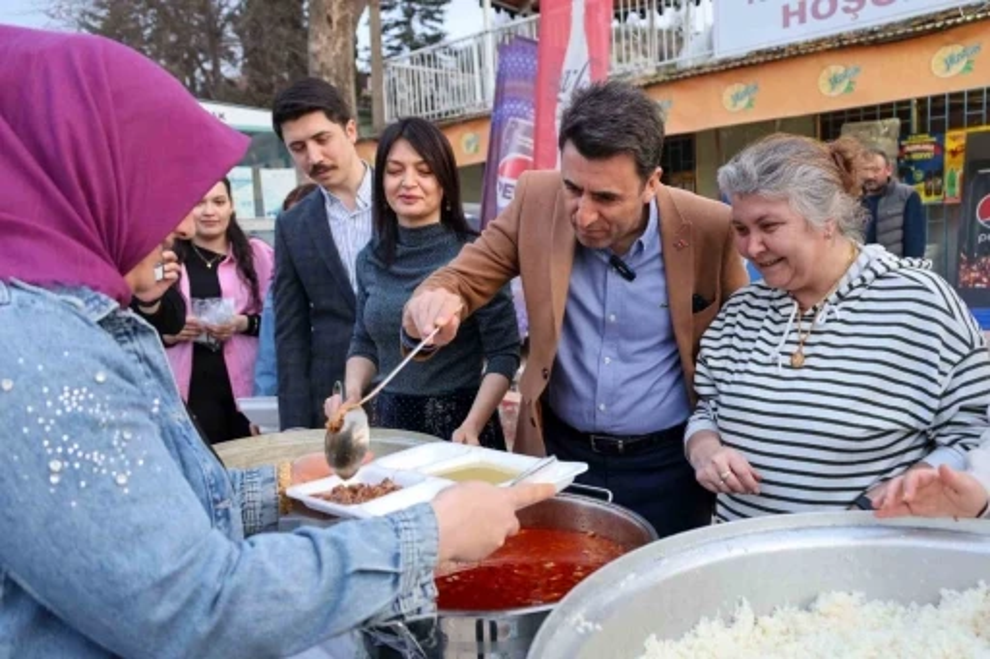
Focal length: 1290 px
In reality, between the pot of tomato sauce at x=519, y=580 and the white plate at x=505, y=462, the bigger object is the pot of tomato sauce.
